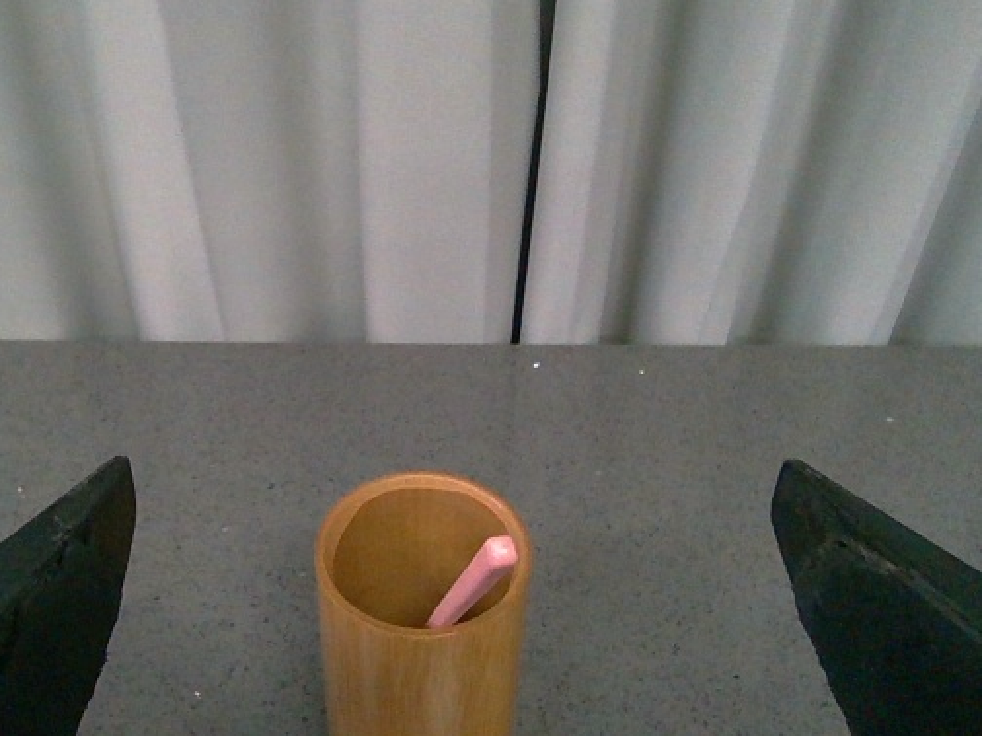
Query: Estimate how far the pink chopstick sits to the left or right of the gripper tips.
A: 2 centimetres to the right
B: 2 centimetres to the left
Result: A
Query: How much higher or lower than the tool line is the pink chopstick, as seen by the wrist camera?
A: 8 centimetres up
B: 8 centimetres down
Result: B
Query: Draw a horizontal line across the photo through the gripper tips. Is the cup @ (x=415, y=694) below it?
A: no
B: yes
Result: B
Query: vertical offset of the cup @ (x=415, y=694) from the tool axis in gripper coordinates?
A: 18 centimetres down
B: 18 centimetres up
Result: A
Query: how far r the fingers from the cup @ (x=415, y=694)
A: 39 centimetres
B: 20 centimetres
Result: B
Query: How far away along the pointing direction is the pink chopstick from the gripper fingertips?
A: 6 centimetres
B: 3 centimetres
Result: A
